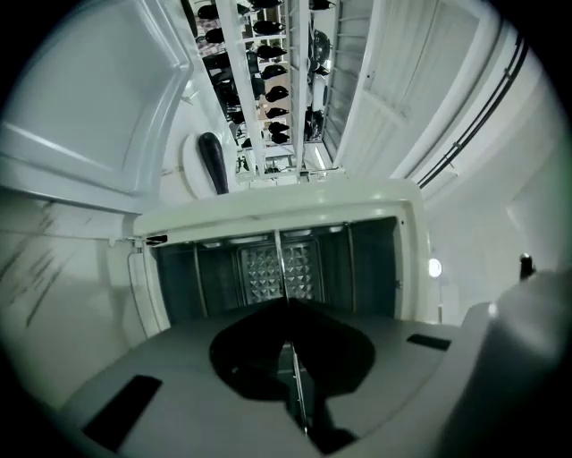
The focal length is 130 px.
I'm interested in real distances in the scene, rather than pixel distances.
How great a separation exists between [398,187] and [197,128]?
1.153 ft

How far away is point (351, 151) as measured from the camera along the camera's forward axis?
2647 mm

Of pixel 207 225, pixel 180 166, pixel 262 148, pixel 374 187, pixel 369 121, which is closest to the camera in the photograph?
pixel 374 187

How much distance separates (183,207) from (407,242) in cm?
17.2

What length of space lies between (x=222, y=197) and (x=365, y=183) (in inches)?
3.90

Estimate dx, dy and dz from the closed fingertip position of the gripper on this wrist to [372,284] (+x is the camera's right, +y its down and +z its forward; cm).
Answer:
(8.6, 0.2, 1.4)

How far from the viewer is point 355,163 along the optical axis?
2.63 meters

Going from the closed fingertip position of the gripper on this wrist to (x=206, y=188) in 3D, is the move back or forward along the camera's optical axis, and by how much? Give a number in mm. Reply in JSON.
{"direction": "forward", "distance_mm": 147}

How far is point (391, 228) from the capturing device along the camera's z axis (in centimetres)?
10.0

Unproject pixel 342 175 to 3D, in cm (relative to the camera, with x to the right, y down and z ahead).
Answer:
(156.8, -151.9, 330.4)

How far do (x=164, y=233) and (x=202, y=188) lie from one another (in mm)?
175

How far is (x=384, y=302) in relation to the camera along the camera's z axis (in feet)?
0.35

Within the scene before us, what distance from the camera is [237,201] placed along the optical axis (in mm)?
84

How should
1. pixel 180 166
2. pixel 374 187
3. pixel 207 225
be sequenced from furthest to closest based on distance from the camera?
pixel 180 166
pixel 207 225
pixel 374 187

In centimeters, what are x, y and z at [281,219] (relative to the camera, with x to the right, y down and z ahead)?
(-0.3, -1.0, 10.5)

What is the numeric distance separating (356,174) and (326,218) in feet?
10.82

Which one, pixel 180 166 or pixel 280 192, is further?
pixel 180 166

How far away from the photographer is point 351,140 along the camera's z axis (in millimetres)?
2531

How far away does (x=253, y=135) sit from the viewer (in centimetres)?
103.4

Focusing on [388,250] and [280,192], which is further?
[388,250]

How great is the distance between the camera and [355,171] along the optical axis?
8.854 feet

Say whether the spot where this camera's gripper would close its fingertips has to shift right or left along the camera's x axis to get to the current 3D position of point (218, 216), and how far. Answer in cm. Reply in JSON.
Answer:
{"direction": "left", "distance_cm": 5.4}

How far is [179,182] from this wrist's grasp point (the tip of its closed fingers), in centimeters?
23.3

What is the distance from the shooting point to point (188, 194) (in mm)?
203

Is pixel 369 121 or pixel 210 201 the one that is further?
pixel 369 121

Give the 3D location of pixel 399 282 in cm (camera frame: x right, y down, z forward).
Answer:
(9.5, 4.1, 8.8)

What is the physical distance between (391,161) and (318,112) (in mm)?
1198
